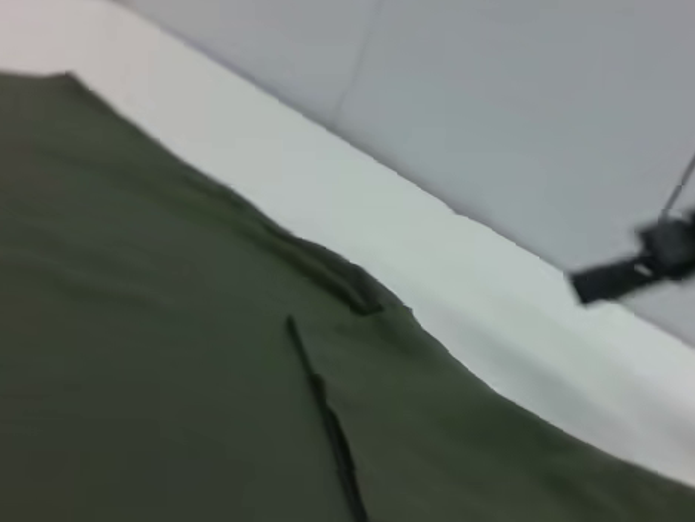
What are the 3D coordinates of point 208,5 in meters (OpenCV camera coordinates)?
(-0.174, -0.320, 1.133)

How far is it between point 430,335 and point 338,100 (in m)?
0.512

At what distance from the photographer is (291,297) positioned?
0.568 metres

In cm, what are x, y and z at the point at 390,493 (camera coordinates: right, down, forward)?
(2.0, 10.7, 41.6)

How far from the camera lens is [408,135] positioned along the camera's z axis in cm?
101.2

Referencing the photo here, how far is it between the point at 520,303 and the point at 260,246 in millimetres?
259

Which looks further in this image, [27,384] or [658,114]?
[658,114]

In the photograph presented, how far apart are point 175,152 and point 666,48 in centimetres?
47.0

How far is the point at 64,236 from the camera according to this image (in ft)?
1.691

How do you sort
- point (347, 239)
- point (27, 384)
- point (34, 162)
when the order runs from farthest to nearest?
point (347, 239), point (34, 162), point (27, 384)

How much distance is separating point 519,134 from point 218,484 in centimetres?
65.9

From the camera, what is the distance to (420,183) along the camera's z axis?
101.0 centimetres

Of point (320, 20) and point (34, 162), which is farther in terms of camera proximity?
point (320, 20)

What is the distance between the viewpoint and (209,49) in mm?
1140

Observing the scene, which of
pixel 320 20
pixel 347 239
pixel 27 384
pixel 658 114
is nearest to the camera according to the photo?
pixel 27 384

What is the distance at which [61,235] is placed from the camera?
1.695 ft

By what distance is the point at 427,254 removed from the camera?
0.782 m

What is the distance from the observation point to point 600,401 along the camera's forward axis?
64.3 centimetres

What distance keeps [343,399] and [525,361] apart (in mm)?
217

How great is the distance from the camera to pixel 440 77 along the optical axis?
98.3 centimetres

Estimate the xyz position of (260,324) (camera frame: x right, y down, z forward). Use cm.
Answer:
(-5.0, 3.6, 51.6)

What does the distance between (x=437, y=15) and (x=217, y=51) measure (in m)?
0.305

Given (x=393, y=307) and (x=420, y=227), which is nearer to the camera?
(x=393, y=307)
